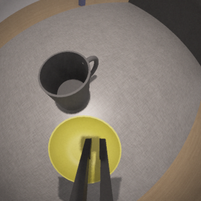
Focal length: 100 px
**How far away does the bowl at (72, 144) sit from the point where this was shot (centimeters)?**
19.6cm

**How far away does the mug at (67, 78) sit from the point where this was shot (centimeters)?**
22.8cm

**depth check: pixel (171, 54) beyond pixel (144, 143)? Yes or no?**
Yes

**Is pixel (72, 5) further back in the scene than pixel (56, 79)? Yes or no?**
Yes

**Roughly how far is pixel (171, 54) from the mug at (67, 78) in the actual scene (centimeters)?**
45.0cm

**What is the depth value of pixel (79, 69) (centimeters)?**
18.9cm

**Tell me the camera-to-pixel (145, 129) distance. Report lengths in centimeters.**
23.1cm

